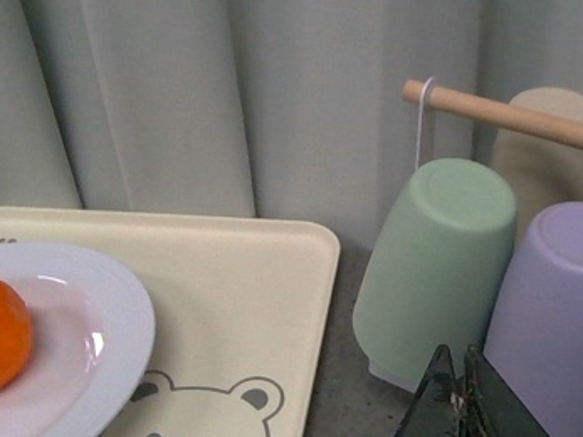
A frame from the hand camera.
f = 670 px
camera to the surface at [348, 195] distance pls
Answer in centimetres. Leave out the unit.
Answer:
52.4
camera to the surface at [73, 44] distance pls
Answer in centimetres. Leave out the unit.
Answer:
51.0
camera to the surface at [36, 436] distance pls
Answer in centimetres. Leave out the unit.
Answer:
41.3
